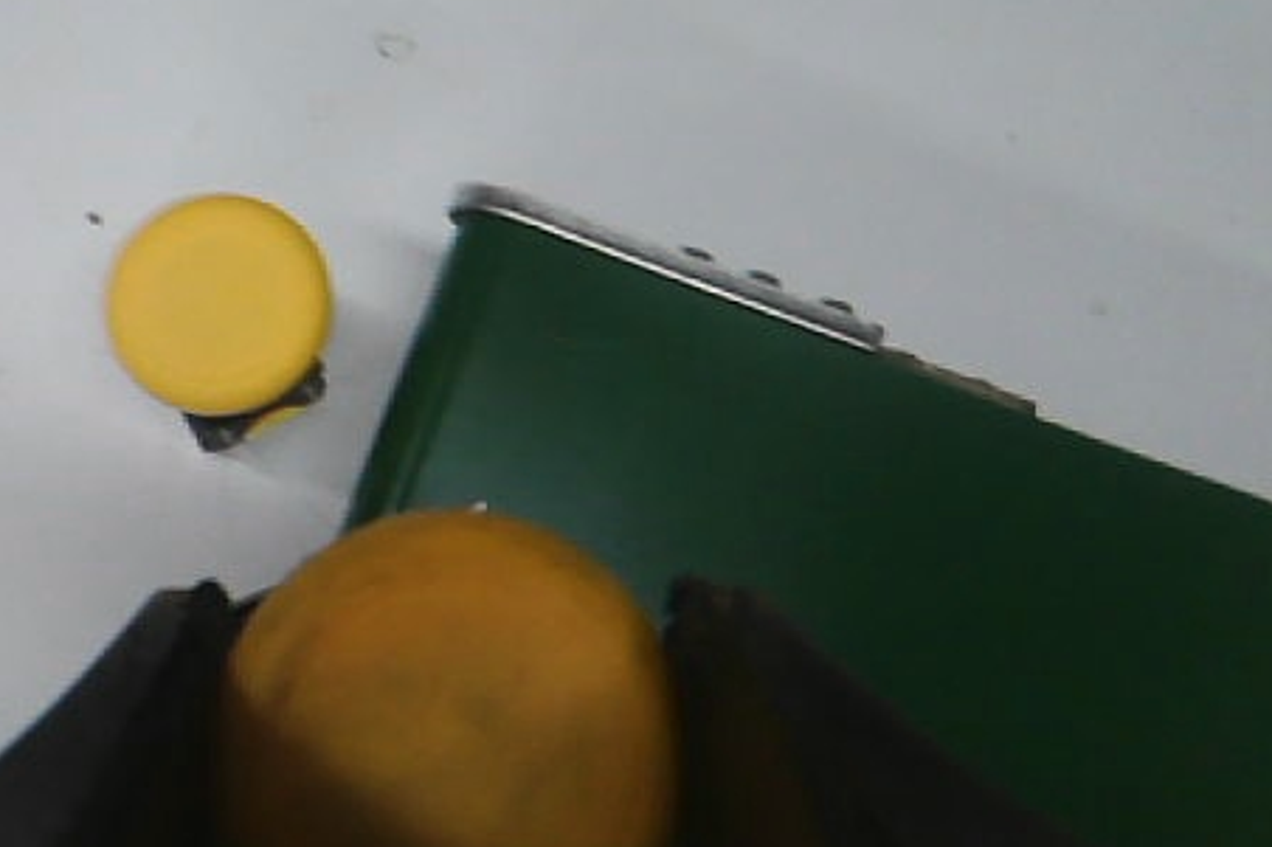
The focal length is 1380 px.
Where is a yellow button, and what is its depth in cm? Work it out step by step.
Position in the image: (220, 302)
Endpoints: (142, 384), (299, 226)
Span in the image = sqrt((299 - 142)^2 + (384 - 226)^2) = 223 px
True span ≈ 3.8 cm
Distance = focal length * true span / span in the image = 1380 * 3.8 / 223 = 23.5 cm
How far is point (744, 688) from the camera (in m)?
0.105
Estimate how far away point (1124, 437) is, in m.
0.327
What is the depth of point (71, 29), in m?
0.312
